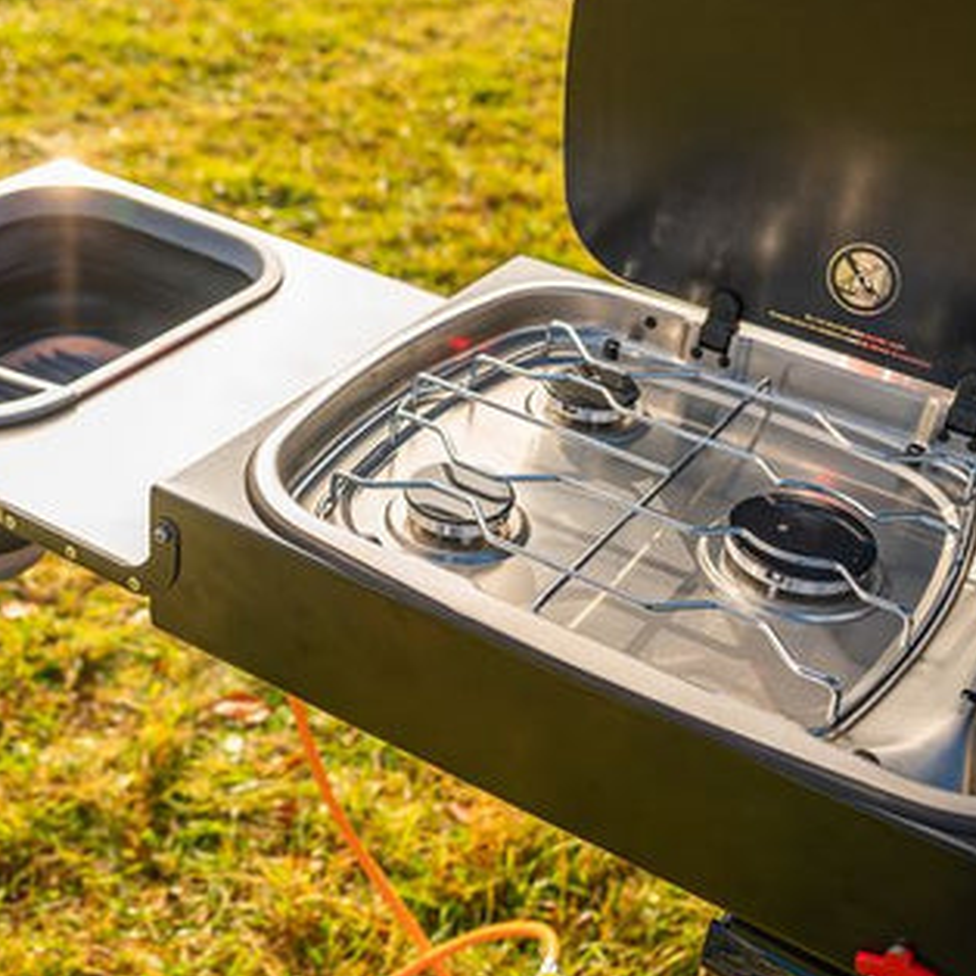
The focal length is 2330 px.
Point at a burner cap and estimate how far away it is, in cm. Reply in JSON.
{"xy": [800, 545], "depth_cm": 125.8}
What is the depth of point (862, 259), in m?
1.32
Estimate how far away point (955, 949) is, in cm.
105.5
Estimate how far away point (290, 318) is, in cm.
149.4
